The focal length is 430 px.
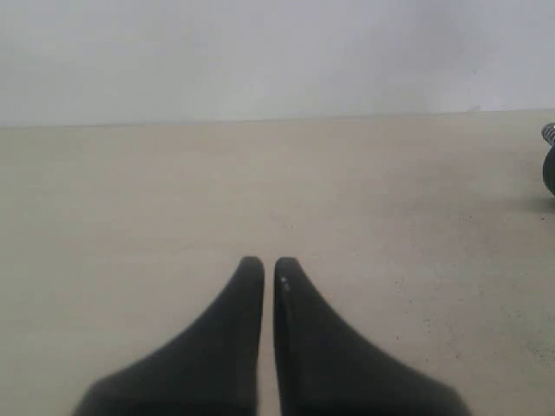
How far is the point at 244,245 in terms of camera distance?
40.0cm

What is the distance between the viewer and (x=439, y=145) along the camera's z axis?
583 millimetres

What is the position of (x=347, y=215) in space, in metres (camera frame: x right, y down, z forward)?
(0.074, 0.027, 0.437)

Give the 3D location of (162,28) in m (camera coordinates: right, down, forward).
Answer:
(-0.155, -0.221, 0.590)

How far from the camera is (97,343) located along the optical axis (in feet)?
1.021

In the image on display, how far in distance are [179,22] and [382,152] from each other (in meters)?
0.328

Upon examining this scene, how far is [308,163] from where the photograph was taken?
54.3 cm

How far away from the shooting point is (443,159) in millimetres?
547

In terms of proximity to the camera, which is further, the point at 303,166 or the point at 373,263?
the point at 303,166

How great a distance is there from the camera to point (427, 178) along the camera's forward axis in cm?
50.3

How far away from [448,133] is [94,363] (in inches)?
20.88

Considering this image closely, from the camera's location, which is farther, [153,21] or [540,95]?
[540,95]

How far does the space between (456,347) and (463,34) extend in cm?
47.9

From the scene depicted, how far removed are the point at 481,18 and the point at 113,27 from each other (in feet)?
1.674

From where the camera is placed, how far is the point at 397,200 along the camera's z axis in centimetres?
46.1

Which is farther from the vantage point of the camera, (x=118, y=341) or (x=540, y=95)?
(x=540, y=95)

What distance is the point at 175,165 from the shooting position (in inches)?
21.45
